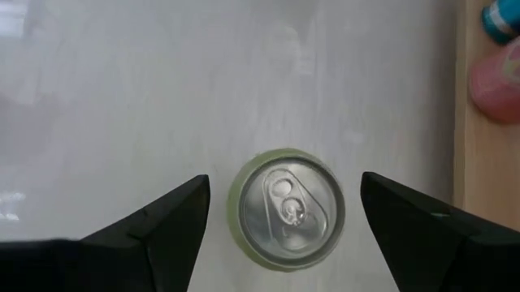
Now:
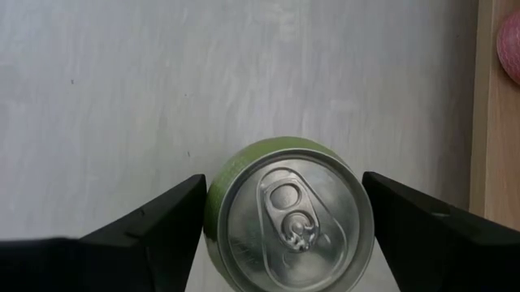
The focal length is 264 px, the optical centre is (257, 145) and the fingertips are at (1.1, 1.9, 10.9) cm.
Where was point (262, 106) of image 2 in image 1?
[278, 129]
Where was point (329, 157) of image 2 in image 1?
[315, 162]
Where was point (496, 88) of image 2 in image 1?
[471, 119]
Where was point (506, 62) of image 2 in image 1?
[477, 99]
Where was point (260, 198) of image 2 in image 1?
[265, 189]
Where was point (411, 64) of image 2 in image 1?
[404, 99]
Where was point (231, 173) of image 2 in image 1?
[245, 172]
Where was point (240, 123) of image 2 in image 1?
[260, 142]
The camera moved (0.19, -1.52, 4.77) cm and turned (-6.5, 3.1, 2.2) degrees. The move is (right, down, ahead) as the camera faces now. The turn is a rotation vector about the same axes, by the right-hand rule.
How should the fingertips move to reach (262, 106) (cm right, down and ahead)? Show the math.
Same point in image 1: (278, 129)
Lens distortion: small
With the camera's turn undone = (278, 129) rotated by (6.5, -3.1, -2.2) degrees = (263, 98)
Shift in y = 98 - 106 = -8 px, too small to triangulate
Depth by eye ≈ 21.6 cm
Right of the camera = (x - centre x) * depth / focal length = (262 - 257) * 21.6 / 264 = 0.4 cm
Down from the camera = (y - centre y) * depth / focal length = (106 - 145) * 21.6 / 264 = -3.2 cm
Offset = (right, down, depth) - fingertips = (0.4, -3.2, 21.6) - (1.1, 1.9, 10.9) = (-0.7, -5.1, 10.7) cm
Between the fingers? no
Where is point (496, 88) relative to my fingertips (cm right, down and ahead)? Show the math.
Same point in image 1: (471, 119)
Lens distortion: small
With the camera's turn undone = (471, 119) rotated by (6.5, -3.1, -2.2) degrees = (450, 82)
Shift in x = 450 - 496 = -46 px
Pixels from centre = 450 - 257 = 193 px
Depth = (focal length * move right - pixels from centre * move ahead) / shift = (264 * 0.19 - 193 * 4.77) / (-46) = (50.16 - 920.61) / (-46) = -870.45 / (-46) = 18.9 cm
Right of the camera ≈ 17.4 cm
Down from the camera ≈ -4.2 cm
Offset = (right, down, depth) - fingertips = (17.4, -4.2, 18.9) - (1.1, 1.9, 10.9) = (16.3, -6.1, 8.0) cm
Between the fingers? no
